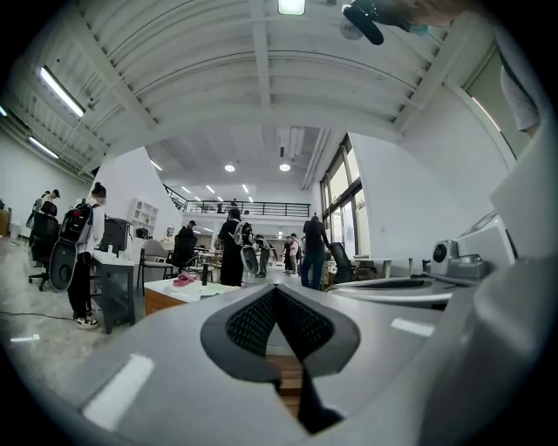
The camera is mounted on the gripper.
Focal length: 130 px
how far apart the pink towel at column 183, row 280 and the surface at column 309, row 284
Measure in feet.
The vector from the pink towel at column 183, row 280 to the surface at column 309, row 284 has a length of 7.1 ft.
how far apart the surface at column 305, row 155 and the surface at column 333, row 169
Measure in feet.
The vector from the surface at column 305, row 155 to the surface at column 333, row 169 has a length of 5.4 ft.
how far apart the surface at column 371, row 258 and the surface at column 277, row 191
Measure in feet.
The vector from the surface at column 371, row 258 to the surface at column 277, row 191 has a length of 19.4 ft.
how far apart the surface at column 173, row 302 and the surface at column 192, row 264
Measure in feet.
The vector from the surface at column 173, row 302 to the surface at column 192, row 264 has a length of 6.9 ft.
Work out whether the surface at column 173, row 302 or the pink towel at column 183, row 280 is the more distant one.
In terms of distance to the camera, between the surface at column 173, row 302 and the pink towel at column 183, row 280 the larger belongs to the pink towel at column 183, row 280.
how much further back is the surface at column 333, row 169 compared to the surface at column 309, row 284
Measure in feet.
Depth-wise, the surface at column 333, row 169 exceeds the surface at column 309, row 284 by 8.3 ft.
